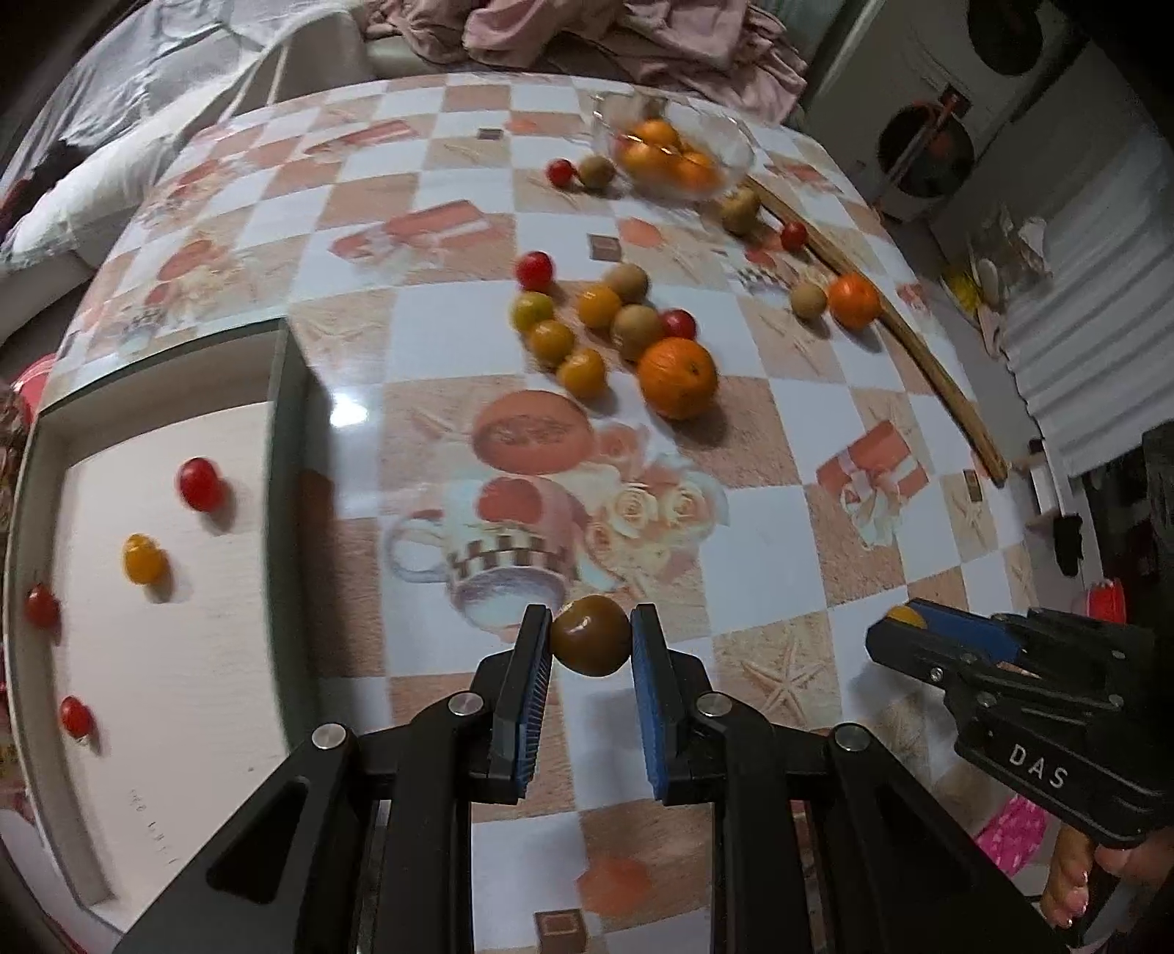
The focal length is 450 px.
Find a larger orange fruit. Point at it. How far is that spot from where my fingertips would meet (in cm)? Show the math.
Where the fingertips would meet: pixel (590, 619), depth ≈ 13.1 cm
Larger orange fruit: pixel (679, 376), depth ≈ 18.6 cm
Ahead = object depth - fingertip depth = 18.6 - 13.1 = 5.5 cm
Right of the fingertips ≈ 3.8 cm
Down from the fingertips ≈ -8.8 cm
Total distance = √(ahead² + right² + down²) = √(5.5² + 3.8² + (-8.8)²) = 11.1 cm
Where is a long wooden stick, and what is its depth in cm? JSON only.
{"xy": [825, 249], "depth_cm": 28.3}
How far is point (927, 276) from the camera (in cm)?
143.6
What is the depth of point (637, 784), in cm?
15.5
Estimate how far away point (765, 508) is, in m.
0.205
